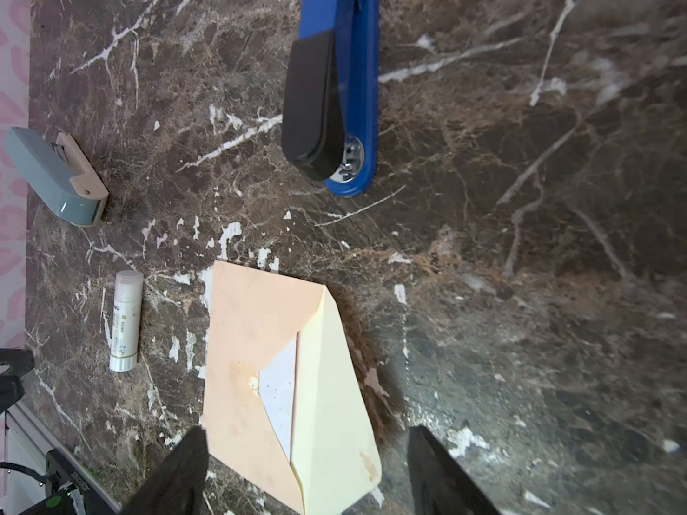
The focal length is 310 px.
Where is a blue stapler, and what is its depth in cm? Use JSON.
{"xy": [328, 130], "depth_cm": 15.2}
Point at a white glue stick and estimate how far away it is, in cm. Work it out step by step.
Pixel: (129, 279)
Edges: (121, 371), (130, 270)
Span in pixels = √((130 − 121)² + (371 − 270)²) = 101 px
Real span ≈ 10.0 cm
Depth = focal length × real span / span in pixels = 310 × 10.0 / 101 = 30.7 cm
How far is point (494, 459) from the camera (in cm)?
16.3
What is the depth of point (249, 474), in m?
0.252
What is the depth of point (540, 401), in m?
0.152
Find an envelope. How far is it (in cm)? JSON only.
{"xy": [285, 413], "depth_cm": 23.2}
